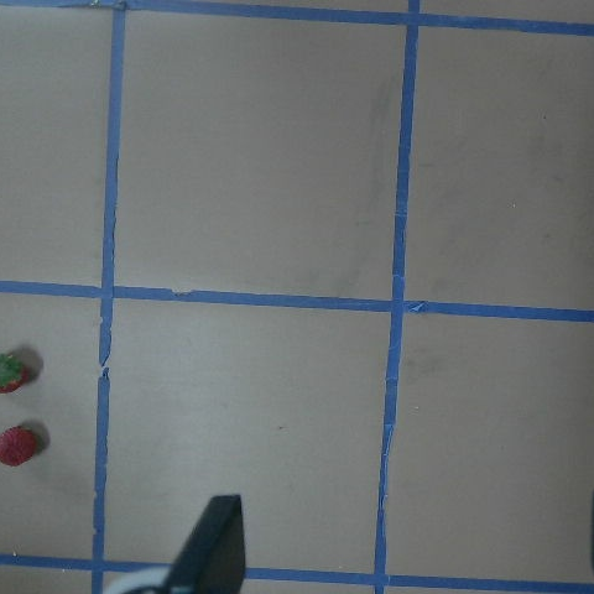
In order to align with the small red strawberry @ <4, 371>, should the arm translate left or right?
Options: right | left
left
How far forward of the tool tip is the small red strawberry @ <4, 371>, along the tool axis?
Options: 71 mm | 292 mm | 182 mm | 114 mm
292 mm
